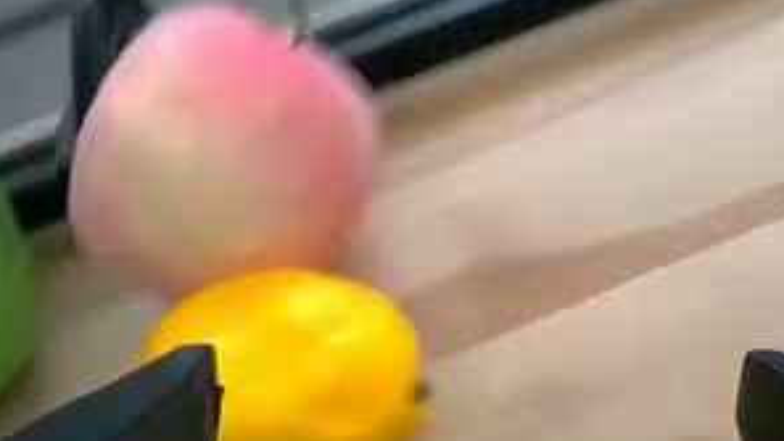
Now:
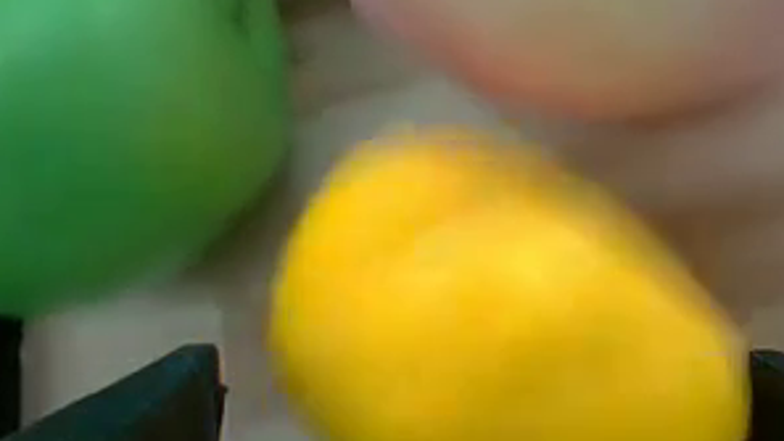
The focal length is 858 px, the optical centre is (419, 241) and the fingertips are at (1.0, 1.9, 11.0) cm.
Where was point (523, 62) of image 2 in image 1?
[179, 276]
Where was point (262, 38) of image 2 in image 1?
[23, 272]
